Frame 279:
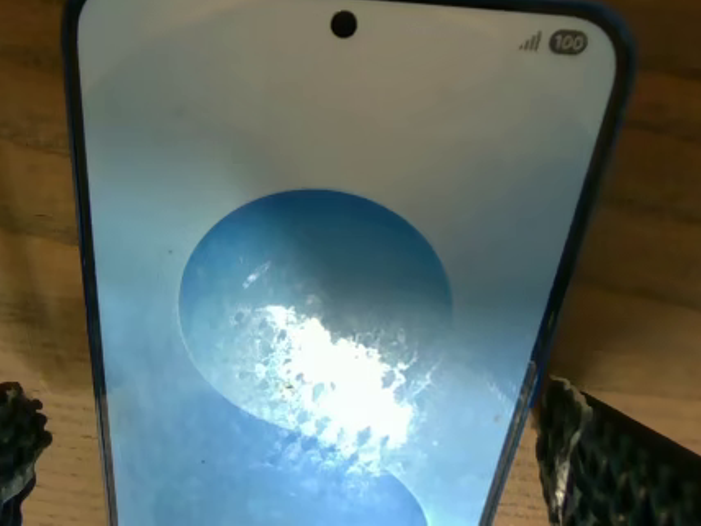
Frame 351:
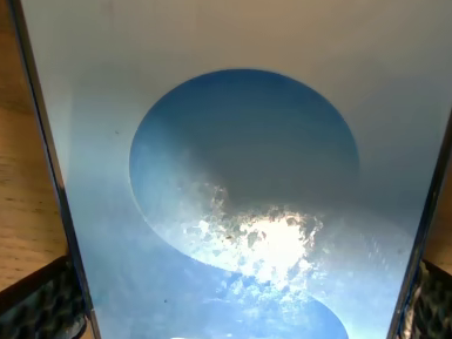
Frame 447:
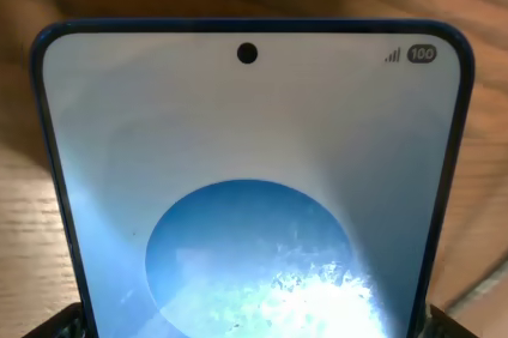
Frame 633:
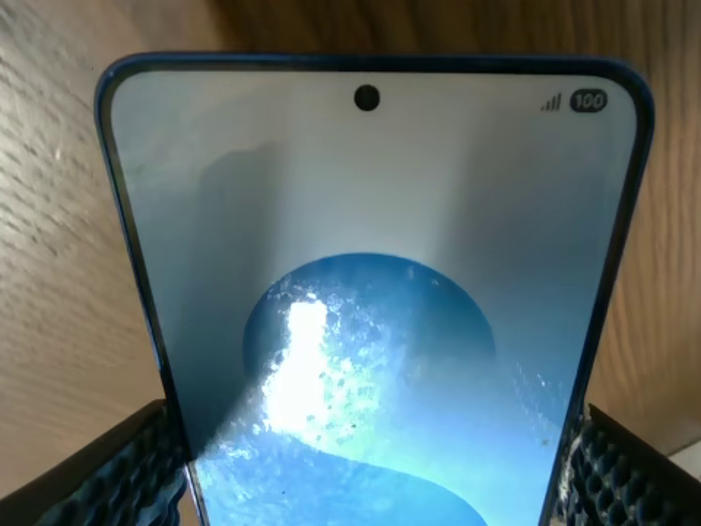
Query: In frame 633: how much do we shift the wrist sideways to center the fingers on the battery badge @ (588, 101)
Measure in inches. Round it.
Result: The lateral move that lines the hand up with the battery badge @ (588, 101) is 1 inch to the right.
